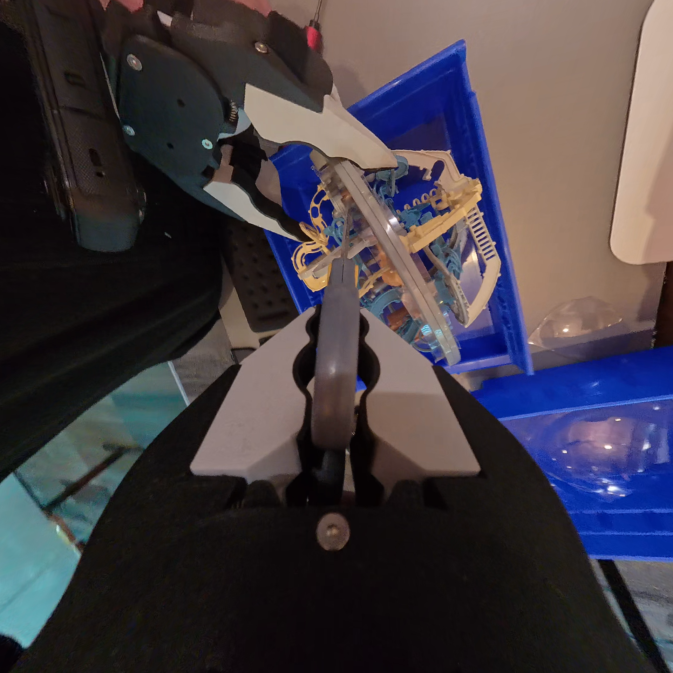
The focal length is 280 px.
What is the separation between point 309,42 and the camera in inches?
11.54

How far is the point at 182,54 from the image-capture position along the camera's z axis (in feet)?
0.42

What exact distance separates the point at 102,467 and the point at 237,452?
3.51 meters

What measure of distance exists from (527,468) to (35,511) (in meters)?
2.44

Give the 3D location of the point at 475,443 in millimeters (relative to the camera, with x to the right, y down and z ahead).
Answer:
(34, 26, 69)

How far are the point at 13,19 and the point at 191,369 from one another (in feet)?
6.63

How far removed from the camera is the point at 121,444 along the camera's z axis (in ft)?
8.92

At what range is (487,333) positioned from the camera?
14.52 inches

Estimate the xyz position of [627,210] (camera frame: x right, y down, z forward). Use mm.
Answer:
(289, -125, 281)

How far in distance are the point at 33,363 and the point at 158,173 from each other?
22.6 centimetres

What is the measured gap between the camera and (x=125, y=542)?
0.05 m

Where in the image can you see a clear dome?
[597, 459]

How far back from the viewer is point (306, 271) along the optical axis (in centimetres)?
25.6

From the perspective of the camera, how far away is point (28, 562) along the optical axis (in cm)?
166.4

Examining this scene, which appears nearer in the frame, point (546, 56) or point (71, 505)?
point (546, 56)

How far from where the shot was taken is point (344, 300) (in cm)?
10.0

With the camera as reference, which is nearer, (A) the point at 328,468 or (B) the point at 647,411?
(A) the point at 328,468

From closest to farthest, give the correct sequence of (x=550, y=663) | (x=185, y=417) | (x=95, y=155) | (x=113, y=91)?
1. (x=550, y=663)
2. (x=185, y=417)
3. (x=95, y=155)
4. (x=113, y=91)
